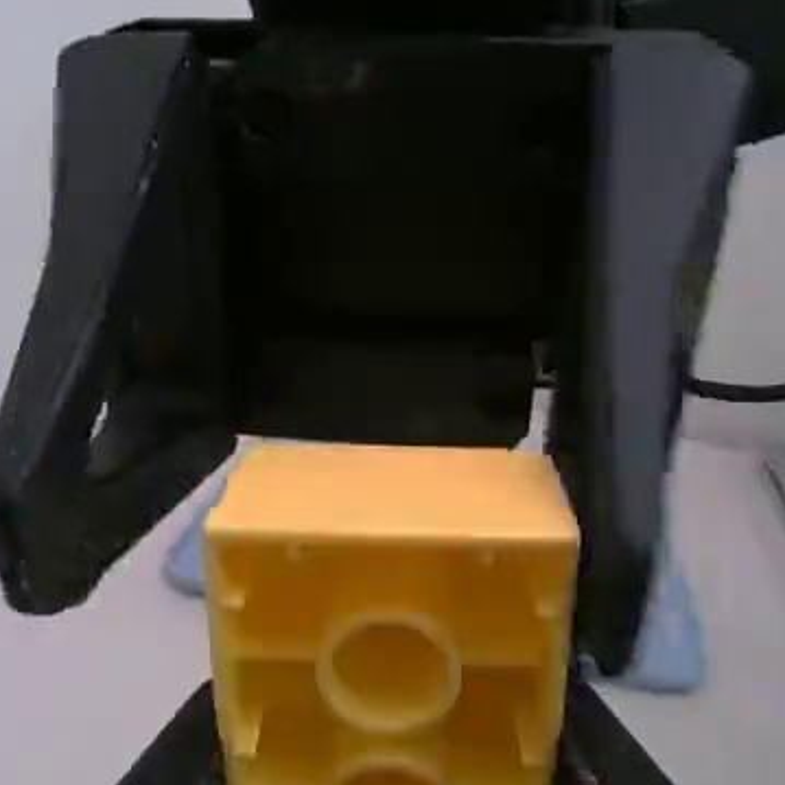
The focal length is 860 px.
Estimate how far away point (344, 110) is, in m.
0.12
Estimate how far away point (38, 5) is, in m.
0.67
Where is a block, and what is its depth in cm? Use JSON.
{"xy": [390, 598], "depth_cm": 7.1}
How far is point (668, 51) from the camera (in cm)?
11.3
